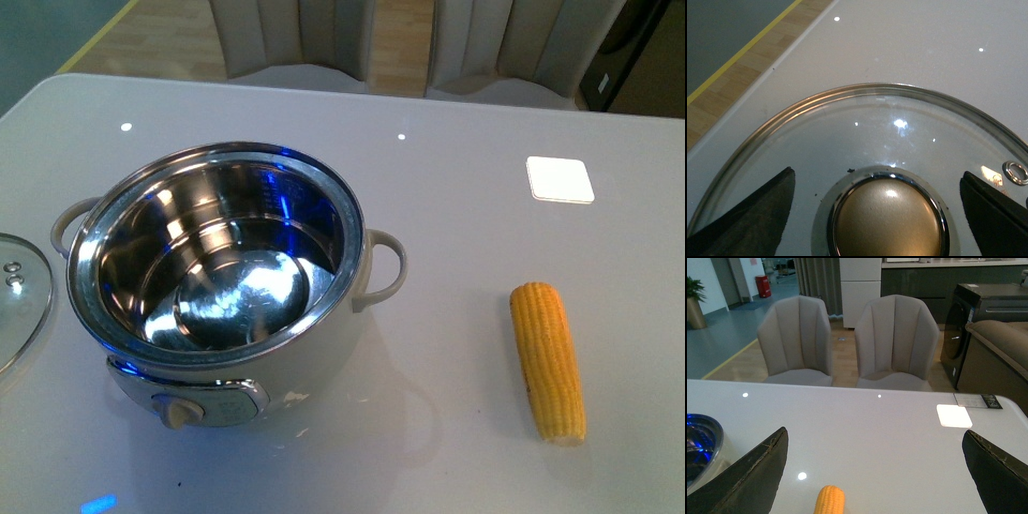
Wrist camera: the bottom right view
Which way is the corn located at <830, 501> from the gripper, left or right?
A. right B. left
B. left
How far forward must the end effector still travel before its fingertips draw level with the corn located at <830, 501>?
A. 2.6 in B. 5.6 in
B. 5.6 in
